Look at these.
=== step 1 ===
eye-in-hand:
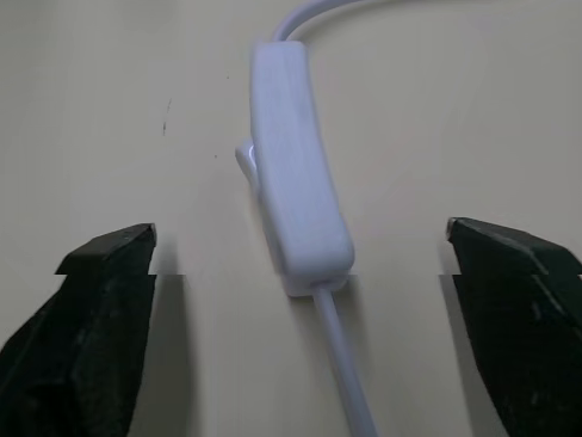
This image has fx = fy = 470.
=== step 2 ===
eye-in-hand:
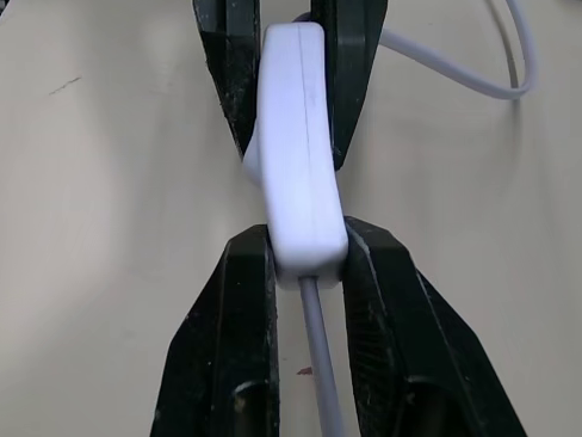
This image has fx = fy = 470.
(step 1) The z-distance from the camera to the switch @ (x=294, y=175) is 4 inches.
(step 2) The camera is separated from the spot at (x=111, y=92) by 8 inches.
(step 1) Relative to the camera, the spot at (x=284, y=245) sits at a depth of 4 inches.
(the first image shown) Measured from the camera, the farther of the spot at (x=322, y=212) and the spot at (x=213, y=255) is the spot at (x=213, y=255).
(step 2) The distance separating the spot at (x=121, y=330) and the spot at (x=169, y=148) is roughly 3 inches.
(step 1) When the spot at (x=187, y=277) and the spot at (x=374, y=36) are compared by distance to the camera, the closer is the spot at (x=187, y=277).
